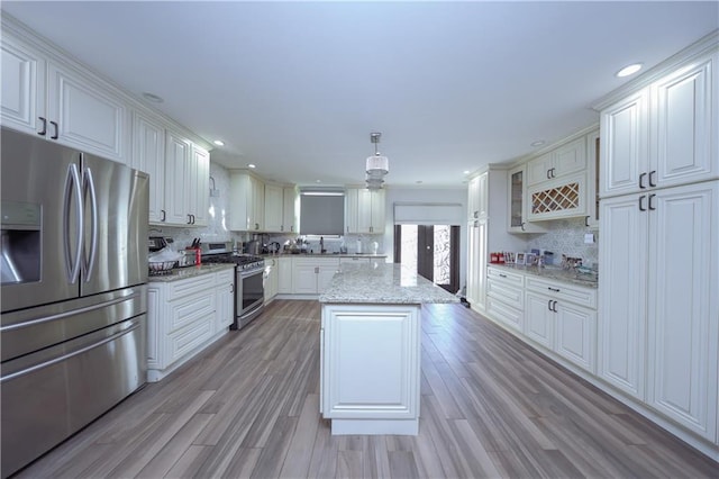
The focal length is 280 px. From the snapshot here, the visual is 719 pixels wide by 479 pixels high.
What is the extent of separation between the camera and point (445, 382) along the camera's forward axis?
2371 millimetres

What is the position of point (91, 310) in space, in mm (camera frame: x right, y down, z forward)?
(-1655, 441, 1725)

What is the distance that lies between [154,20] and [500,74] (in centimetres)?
207

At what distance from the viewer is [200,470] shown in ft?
4.77

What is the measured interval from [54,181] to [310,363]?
7.44ft

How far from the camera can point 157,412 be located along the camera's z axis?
193cm

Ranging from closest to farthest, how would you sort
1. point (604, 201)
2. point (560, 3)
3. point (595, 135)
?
point (560, 3) < point (604, 201) < point (595, 135)

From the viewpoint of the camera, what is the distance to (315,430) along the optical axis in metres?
1.77

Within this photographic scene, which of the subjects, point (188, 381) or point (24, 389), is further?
point (188, 381)

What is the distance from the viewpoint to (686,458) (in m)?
1.59

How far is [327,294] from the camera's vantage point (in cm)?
172

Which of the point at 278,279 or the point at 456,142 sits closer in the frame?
the point at 456,142

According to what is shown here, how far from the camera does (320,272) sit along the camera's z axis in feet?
17.9

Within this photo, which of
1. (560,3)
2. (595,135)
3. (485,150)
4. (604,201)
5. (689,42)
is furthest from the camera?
(485,150)

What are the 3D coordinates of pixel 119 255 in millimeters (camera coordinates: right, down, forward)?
(-1657, 113, 1928)

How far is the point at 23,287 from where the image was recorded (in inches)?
54.2

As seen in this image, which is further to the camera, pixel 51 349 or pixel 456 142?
pixel 456 142

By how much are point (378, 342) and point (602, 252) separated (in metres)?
1.99

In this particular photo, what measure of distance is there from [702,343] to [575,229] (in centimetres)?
202

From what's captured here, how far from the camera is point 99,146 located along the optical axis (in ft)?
6.61

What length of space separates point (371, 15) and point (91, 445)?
2.83 m

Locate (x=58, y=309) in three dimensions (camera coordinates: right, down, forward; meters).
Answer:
(-1.65, 0.39, 1.54)

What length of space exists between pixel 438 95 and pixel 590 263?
2.61 metres
